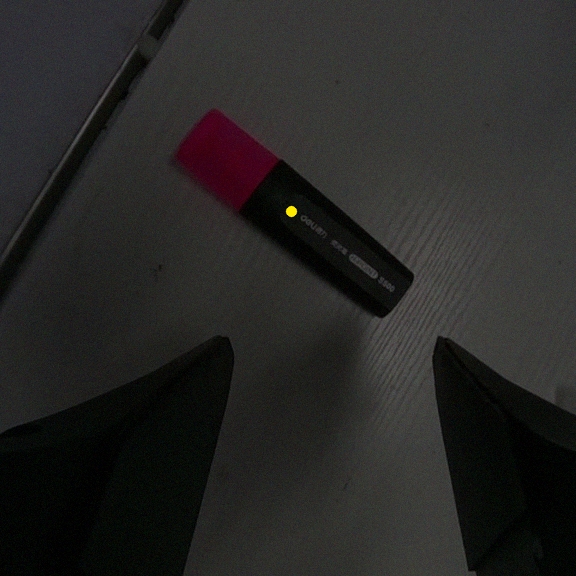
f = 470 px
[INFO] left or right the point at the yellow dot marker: left
